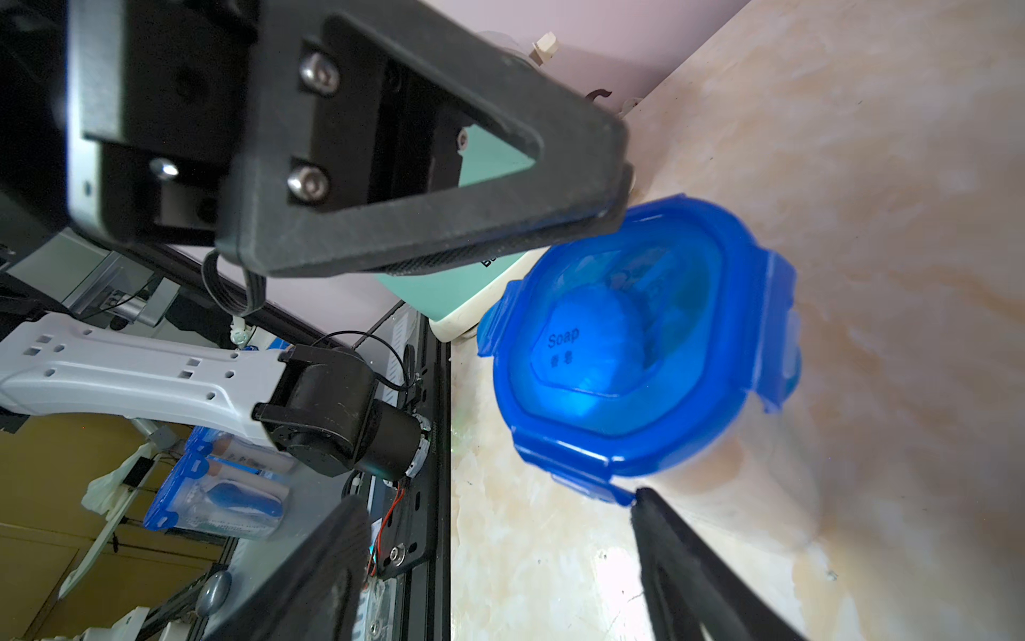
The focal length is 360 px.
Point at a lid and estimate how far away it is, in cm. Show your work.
Location: (646, 323)
Edges: (509, 425), (781, 257)
Size in pixels = sqrt((781 - 509)^2 + (425 - 257)^2) = 320 px
Real size ≈ 8.5 cm
Distance = focal length * real size / size in pixels = 360 * 8.5 / 320 = 9.6 cm
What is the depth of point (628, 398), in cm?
9.5
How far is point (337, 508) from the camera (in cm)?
8.5
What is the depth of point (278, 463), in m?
0.574
